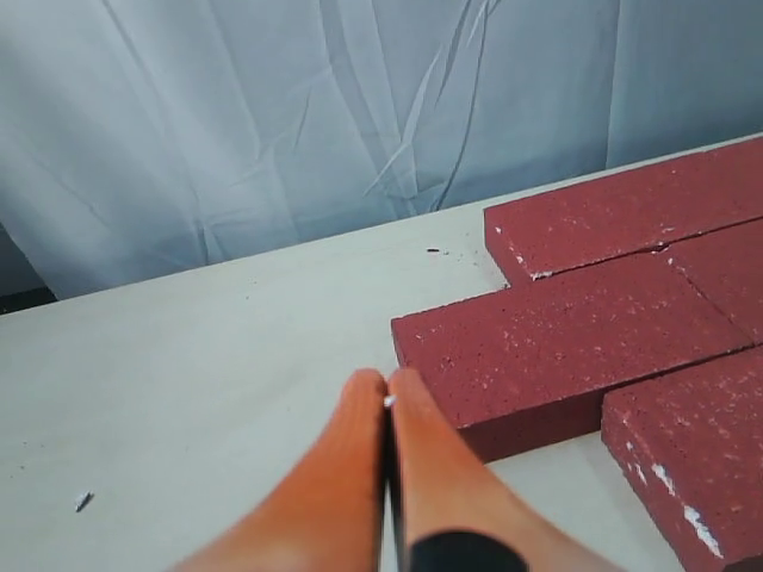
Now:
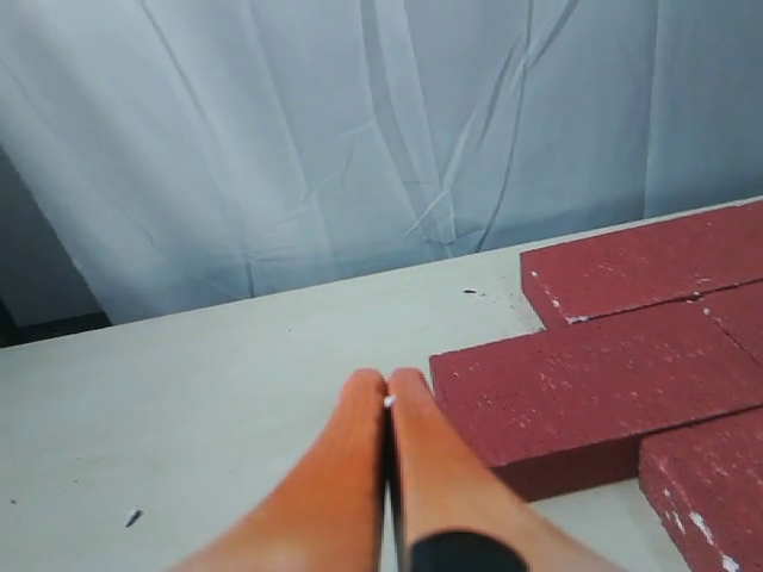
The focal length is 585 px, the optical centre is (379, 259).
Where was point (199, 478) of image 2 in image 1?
[156, 455]
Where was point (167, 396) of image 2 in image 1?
[120, 371]
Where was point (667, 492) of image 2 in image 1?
[629, 445]
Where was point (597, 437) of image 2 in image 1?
[561, 395]
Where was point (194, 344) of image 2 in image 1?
[148, 316]
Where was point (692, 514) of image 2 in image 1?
[654, 466]
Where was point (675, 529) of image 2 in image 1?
[637, 480]
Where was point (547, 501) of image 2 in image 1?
[512, 459]
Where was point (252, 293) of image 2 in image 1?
[206, 261]
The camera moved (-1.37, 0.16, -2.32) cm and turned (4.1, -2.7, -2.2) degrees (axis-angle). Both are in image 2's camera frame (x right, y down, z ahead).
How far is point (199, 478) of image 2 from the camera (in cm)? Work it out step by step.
In image 1: (156, 455)
Lens distortion: small
Without the rotation = (156, 455) rotated by (-4.1, 2.7, 2.2) degrees = (173, 491)
Disparity in x = 173 - 199 = -26 px
Pixels from centre = 173 - 379 = -206 px
Depth = (focal length * move right - pixels from centre * move ahead) / disparity = (585 * (-1.37) - (-206) * (-2.32)) / (-26) = (-801.45 - 477.92) / (-26) = -1279.37 / (-26) = 49.2 cm
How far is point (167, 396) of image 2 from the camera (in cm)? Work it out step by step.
In image 1: (120, 371)
Lens distortion: small
Without the rotation = (120, 371) rotated by (-4.1, 2.7, 2.2) degrees = (144, 403)
Disparity in x = 144 - 167 = -23 px
Pixels from centre = 144 - 379 = -235 px
Depth = (focal length * move right - pixels from centre * move ahead) / disparity = (585 * (-1.37) - (-235) * (-2.32)) / (-23) = (-801.45 - 545.2) / (-23) = -1346.65 / (-23) = 58.6 cm
